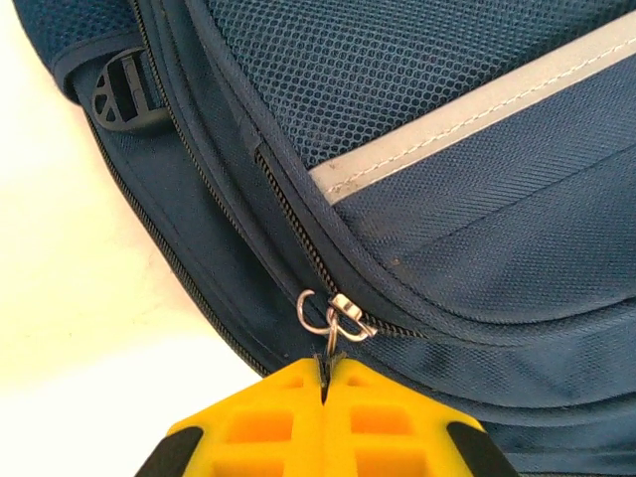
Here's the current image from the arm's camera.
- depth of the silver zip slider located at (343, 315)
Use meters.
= 0.099
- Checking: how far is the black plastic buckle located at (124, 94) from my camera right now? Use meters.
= 0.145
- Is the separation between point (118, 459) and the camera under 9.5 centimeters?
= no
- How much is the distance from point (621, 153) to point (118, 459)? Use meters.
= 0.199
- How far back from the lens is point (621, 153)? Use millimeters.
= 91
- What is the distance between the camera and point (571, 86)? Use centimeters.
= 9.0
